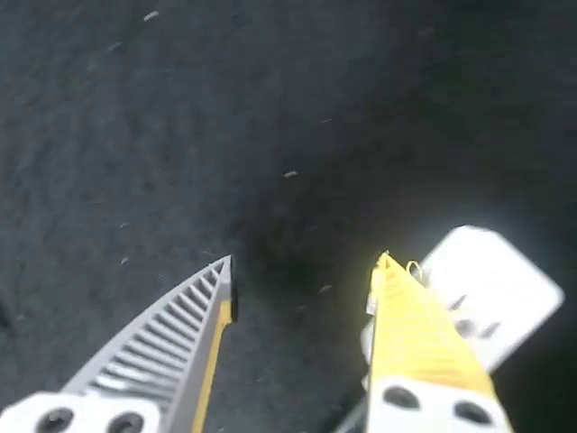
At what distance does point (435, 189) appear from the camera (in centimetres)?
13.6

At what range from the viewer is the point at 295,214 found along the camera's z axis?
0.468 ft

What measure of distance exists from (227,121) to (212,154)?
0.042 feet

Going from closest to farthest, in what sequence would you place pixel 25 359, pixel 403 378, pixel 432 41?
pixel 403 378, pixel 432 41, pixel 25 359

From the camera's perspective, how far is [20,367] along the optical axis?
15.7 centimetres

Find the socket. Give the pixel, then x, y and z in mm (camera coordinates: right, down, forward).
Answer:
(491,284), at (59, 20, 113)

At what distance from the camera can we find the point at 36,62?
152 millimetres

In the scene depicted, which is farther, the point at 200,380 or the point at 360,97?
the point at 360,97

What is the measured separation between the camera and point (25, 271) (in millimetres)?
155

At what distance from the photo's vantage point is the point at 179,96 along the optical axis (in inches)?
5.74

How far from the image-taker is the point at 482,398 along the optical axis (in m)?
0.074

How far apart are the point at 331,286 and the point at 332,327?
14 mm

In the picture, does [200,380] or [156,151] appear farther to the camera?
[156,151]

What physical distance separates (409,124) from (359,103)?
0.060 feet

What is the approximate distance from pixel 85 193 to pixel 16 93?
1.81 inches

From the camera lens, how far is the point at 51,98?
0.151 m

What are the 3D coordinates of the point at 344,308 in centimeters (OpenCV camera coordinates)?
(2.3, 3.4, 14.2)

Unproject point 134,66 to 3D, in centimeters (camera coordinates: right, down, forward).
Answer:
(-5.1, -5.1, 14.7)
